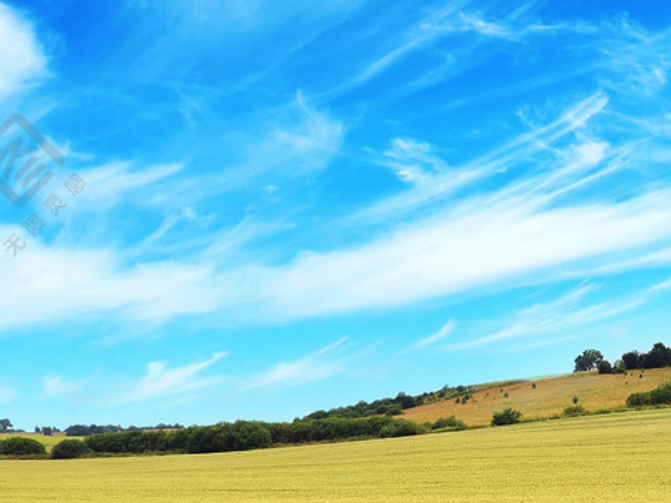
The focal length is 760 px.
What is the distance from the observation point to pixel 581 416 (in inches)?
2186

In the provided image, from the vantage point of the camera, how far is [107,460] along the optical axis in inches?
2483

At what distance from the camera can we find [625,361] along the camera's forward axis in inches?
2968

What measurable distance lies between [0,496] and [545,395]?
4770 cm

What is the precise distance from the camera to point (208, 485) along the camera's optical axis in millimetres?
30064

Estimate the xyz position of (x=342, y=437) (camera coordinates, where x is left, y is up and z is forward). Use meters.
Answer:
(-0.82, -16.75, 66.84)

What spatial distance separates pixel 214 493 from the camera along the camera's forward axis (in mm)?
26440

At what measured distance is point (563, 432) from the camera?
43.1 meters

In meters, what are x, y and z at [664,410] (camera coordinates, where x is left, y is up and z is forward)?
(-23.80, -11.54, 51.37)

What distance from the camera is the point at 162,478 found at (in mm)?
35984

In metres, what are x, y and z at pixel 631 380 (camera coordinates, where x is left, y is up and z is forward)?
(-26.60, -11.67, 64.32)

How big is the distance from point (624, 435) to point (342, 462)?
583 inches

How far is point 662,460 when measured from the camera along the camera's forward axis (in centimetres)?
2642

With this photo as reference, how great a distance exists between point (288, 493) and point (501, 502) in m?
9.02

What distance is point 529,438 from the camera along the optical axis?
136ft

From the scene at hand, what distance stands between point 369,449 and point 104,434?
43.3m
